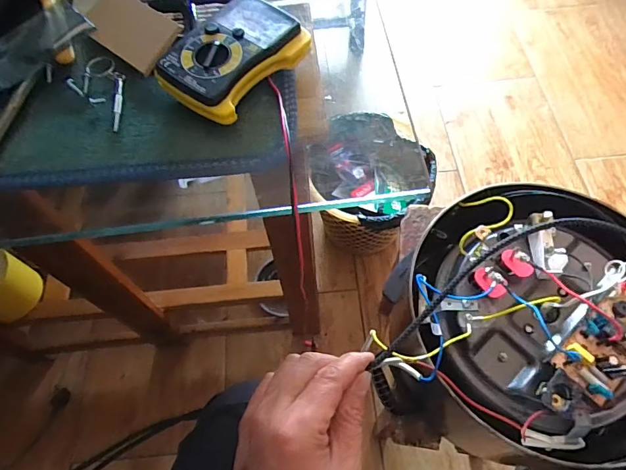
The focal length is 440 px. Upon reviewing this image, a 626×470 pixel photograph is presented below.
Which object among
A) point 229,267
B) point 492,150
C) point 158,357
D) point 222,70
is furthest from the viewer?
point 492,150

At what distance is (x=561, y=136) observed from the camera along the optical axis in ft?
3.886

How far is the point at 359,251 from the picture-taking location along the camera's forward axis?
1.041m

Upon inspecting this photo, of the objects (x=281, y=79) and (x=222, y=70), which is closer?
(x=222, y=70)

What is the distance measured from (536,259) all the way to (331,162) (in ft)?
1.711

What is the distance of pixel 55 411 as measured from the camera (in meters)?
0.883

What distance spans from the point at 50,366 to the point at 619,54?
1728mm

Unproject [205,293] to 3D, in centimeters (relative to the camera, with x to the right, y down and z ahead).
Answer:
(-20.2, 10.9, 82.3)

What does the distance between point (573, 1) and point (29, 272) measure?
5.640 ft

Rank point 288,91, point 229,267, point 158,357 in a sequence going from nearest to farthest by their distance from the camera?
1. point 288,91
2. point 229,267
3. point 158,357

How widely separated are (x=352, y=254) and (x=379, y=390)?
540 millimetres

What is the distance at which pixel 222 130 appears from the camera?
353 millimetres

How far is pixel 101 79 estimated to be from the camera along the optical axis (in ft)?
1.239

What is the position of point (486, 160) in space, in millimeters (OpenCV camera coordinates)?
(457, -195, 1155)

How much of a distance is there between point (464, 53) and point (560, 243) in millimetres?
1108

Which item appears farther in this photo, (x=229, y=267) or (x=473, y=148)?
(x=473, y=148)

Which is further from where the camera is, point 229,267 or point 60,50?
point 229,267

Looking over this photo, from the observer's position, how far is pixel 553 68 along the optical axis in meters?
1.298

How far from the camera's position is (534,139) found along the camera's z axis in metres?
1.184

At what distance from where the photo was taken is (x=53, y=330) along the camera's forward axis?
2.959 ft

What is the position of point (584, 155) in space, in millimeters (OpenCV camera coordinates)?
(712, -208, 1151)

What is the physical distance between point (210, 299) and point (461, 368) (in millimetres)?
518

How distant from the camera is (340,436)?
301 mm
